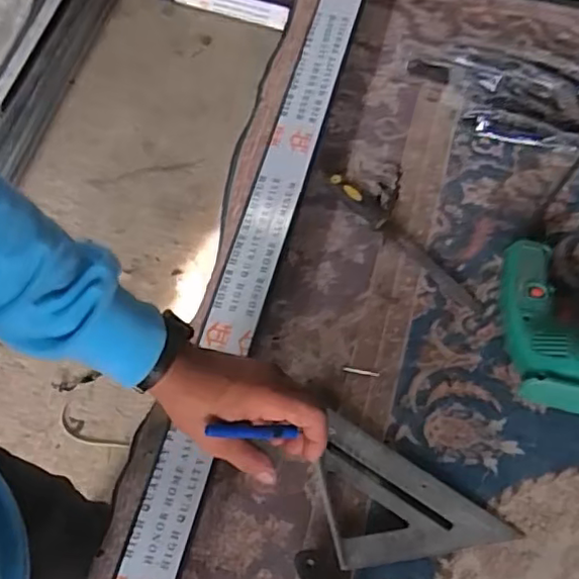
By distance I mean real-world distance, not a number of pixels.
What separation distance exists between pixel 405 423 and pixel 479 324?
0.481ft

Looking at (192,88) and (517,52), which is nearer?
(517,52)

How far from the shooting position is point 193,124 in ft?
6.02

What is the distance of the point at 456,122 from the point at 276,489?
0.51m

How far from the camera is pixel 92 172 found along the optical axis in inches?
69.48

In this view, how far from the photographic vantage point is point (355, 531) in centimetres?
57.7

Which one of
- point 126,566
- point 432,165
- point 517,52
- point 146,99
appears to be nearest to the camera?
point 126,566

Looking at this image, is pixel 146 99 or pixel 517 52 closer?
pixel 517 52

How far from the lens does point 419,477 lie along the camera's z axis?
0.61 metres

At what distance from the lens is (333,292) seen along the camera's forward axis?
71.8 centimetres

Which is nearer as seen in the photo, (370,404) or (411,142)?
(370,404)

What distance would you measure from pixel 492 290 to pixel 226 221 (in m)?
0.32

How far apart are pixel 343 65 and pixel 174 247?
84.5 cm

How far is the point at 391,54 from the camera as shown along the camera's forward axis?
0.90 metres

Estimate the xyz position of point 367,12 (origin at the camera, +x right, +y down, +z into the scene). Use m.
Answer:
(0.096, -0.359, 0.951)

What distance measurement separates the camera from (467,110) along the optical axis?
85.0 centimetres

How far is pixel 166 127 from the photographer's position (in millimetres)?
1840

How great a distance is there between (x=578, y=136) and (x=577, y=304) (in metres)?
0.22

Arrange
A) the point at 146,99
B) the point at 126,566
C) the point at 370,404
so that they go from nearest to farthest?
the point at 126,566 → the point at 370,404 → the point at 146,99

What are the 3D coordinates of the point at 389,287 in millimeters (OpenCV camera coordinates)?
(108, 4, 725)

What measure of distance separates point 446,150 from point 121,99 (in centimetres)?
131.7

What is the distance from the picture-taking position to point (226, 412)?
1.538 feet

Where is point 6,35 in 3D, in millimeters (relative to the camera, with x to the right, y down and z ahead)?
(-852, -738, 1955)
